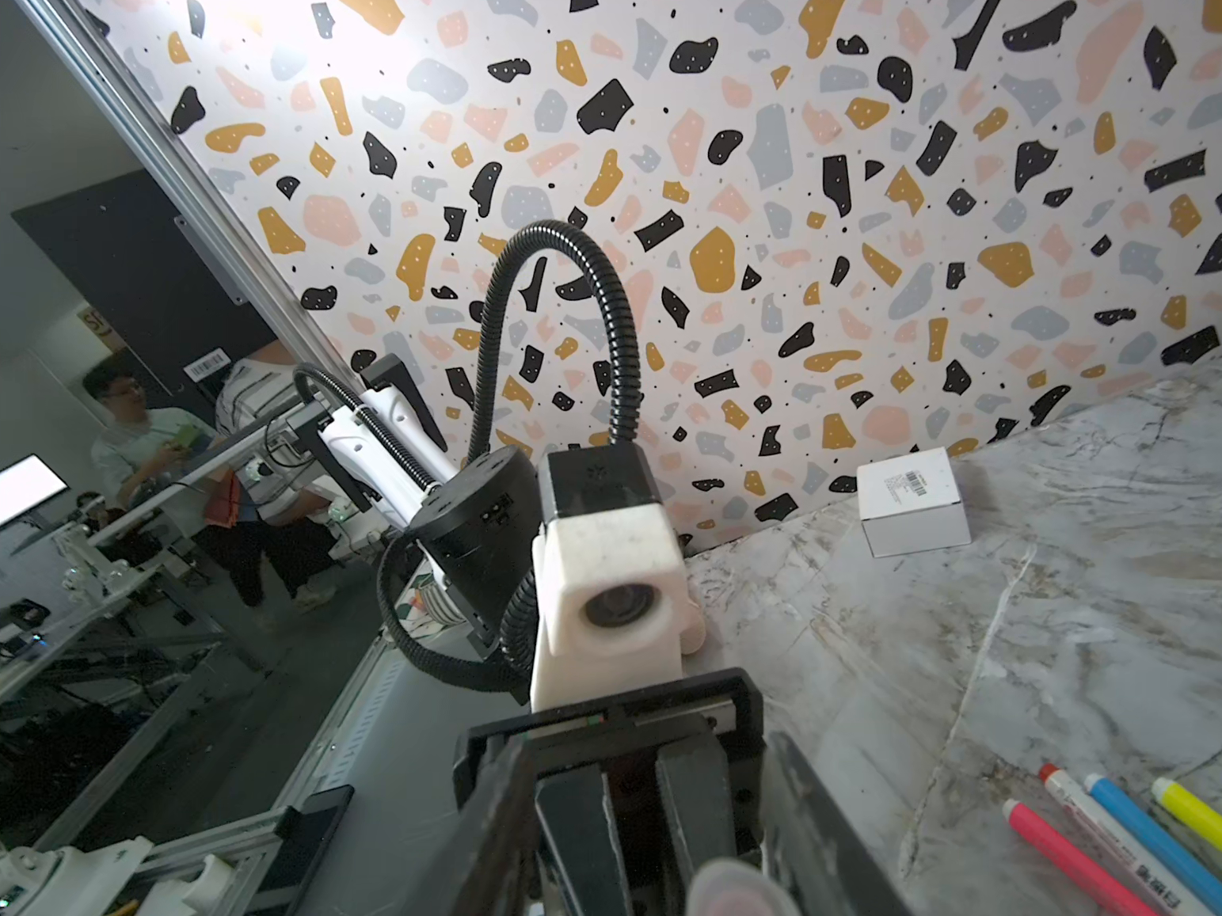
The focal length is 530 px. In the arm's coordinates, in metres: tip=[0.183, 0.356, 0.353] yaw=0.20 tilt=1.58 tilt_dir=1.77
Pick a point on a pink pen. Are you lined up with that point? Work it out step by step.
Pink pen: pixel (1076, 868)
Going straight down, the gripper lands: below the image
Gap right in the image ≈ 0.121 m
Gap up in the image ≈ 0.114 m
Image right, in the arm's axes = (cos(yaw), sin(yaw)) = (cos(0.20), sin(0.20)) = (0.980, 0.199)
Image up, in the arm's axes = (-sin(yaw), cos(yaw)) = (-0.199, 0.980)
Move = gap right × image right + gap up × image up = 0.121 × (0.980, 0.199) + 0.114 × (-0.199, 0.980) = (0.096, 0.136) m
Target = tip + move = (0.183, 0.356) + (0.096, 0.136) = (0.279, 0.492) m
Length of the move = √(0.096² + 0.136²) = 0.166 m
Lined up (within 0.02 m)? 0.166 ≥ 0.02, so no
